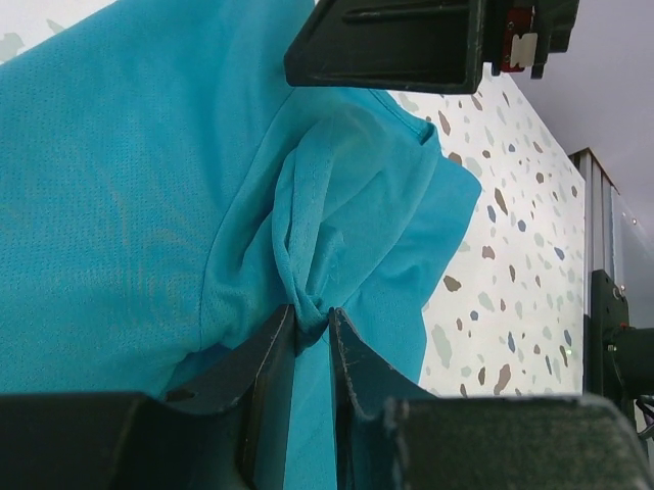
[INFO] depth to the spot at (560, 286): 39.3 centimetres.
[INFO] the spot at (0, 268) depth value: 12.5 centimetres.
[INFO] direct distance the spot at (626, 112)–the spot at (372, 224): 46.2 centimetres.
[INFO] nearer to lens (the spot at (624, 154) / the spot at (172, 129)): The spot at (172, 129).
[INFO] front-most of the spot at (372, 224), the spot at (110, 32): The spot at (110, 32).
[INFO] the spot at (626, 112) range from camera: 49.0 centimetres.
